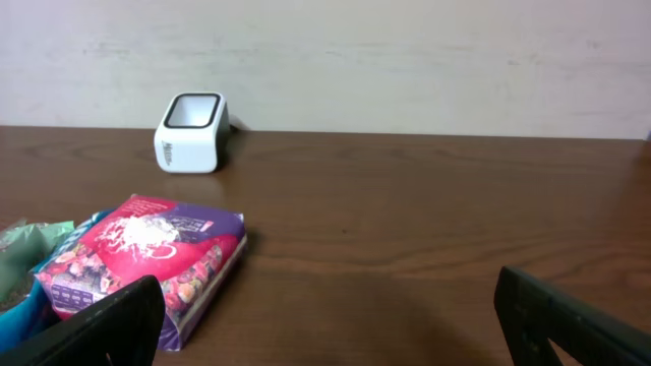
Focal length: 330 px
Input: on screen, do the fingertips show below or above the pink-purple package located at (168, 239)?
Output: Below.
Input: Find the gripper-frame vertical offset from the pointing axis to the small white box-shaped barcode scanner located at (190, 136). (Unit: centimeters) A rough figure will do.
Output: Down: 6 centimeters.
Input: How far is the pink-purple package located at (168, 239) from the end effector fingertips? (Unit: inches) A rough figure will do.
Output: 8 inches.
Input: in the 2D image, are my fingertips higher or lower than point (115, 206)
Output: Lower.
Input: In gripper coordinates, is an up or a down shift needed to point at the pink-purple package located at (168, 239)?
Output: Down.
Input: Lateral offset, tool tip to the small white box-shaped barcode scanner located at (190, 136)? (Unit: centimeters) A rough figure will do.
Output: Left: 19 centimeters.
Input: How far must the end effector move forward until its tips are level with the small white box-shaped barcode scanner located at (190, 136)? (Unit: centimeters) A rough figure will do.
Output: 37 centimeters.
